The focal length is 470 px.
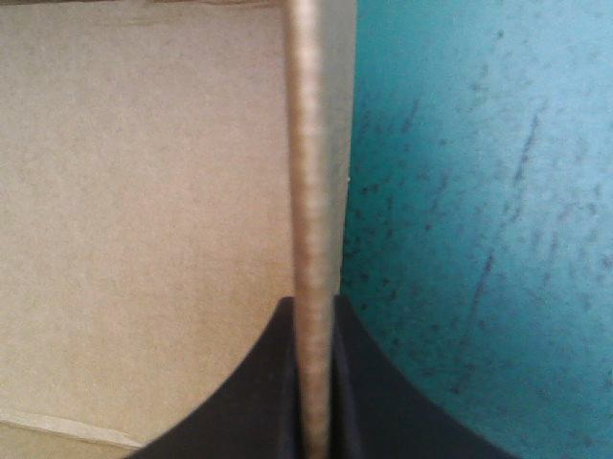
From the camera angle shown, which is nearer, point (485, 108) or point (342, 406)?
point (342, 406)

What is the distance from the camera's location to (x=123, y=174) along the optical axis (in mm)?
172

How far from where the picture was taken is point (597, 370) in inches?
6.38

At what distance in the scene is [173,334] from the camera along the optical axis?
0.601ft

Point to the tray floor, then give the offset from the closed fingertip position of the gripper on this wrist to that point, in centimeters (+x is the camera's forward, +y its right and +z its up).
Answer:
[144, 190], offset (5.0, -6.0, 3.8)

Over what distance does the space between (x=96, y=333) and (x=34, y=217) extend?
0.168 feet

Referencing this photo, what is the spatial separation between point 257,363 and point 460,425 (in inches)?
1.42

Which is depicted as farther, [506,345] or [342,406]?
[506,345]

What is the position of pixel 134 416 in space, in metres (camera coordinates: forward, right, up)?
(0.196, -0.070, -0.086)

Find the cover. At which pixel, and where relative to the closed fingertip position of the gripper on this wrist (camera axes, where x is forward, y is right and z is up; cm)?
[172, 191], offset (4.8, -4.9, 3.8)

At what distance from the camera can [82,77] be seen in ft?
0.549

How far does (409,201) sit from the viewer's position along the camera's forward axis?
0.648ft

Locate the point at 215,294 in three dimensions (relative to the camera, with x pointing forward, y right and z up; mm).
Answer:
(176, -33, -32)

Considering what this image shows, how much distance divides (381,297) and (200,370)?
7.8cm

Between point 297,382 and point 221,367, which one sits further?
point 221,367

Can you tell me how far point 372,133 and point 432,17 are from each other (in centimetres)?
5.5

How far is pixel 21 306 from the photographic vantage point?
0.194 meters

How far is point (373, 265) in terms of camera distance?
0.200m

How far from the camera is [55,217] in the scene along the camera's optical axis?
181mm
